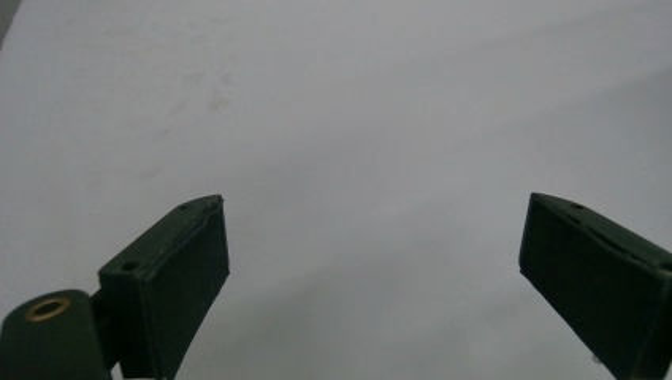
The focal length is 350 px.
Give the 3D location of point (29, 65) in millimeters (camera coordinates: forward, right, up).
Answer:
(221, -198, 81)

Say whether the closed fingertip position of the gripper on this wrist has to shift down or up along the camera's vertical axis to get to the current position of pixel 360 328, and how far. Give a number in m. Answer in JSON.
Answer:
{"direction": "down", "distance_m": 0.043}

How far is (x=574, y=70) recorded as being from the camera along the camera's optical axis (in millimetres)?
214

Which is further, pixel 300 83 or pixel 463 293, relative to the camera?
pixel 300 83

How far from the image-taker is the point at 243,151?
176 mm

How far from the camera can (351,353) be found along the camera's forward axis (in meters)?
0.120

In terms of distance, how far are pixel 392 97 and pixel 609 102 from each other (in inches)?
4.89

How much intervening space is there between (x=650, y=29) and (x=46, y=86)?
0.401 metres

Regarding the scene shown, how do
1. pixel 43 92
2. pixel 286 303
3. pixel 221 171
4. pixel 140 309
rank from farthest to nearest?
pixel 43 92 → pixel 221 171 → pixel 286 303 → pixel 140 309

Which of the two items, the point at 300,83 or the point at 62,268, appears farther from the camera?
the point at 300,83

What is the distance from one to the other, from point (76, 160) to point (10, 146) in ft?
0.134

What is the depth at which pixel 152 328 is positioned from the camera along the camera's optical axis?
6.2cm

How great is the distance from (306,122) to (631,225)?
0.521 feet

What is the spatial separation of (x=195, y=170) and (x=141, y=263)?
114 mm

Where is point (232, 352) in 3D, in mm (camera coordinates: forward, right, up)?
(121, -37, -57)

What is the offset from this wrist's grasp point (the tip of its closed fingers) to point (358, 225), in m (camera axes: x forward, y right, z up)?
(0.037, 0.000, -0.008)

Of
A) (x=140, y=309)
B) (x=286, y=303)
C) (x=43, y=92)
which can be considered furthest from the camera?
(x=43, y=92)

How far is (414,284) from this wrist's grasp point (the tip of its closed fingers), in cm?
4.2

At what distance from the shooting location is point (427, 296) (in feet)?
0.432

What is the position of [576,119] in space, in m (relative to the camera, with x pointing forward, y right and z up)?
(0.188, 0.132, 0.039)

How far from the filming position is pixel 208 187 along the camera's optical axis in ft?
0.534

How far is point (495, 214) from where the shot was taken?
153mm

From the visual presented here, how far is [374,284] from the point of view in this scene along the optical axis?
0.135 m

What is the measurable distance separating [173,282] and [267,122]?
0.434ft

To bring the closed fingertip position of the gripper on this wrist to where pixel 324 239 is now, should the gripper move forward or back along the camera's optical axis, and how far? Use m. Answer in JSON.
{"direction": "forward", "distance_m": 0.032}

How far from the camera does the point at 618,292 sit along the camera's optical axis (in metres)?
0.067

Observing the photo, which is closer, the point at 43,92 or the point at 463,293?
the point at 463,293
